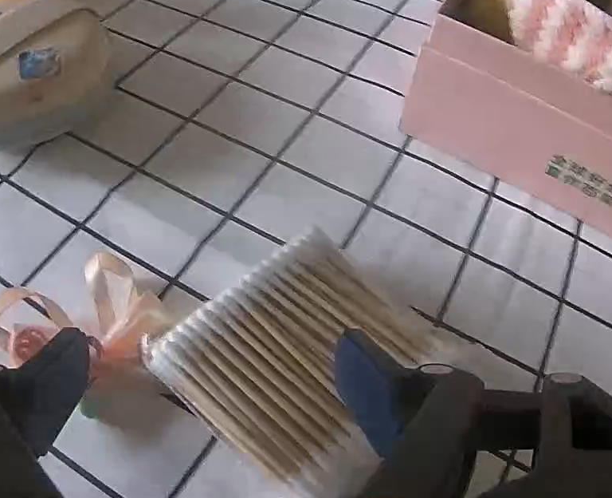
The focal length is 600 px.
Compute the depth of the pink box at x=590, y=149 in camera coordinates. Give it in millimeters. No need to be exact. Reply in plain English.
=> The depth is 238 mm.
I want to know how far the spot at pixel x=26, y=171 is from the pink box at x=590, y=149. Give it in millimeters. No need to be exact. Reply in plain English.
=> 253 mm
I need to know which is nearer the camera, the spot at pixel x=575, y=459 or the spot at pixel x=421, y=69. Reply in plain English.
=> Looks like the spot at pixel x=575, y=459.
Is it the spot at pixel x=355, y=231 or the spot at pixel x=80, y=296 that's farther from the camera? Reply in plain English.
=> Farther: the spot at pixel x=355, y=231
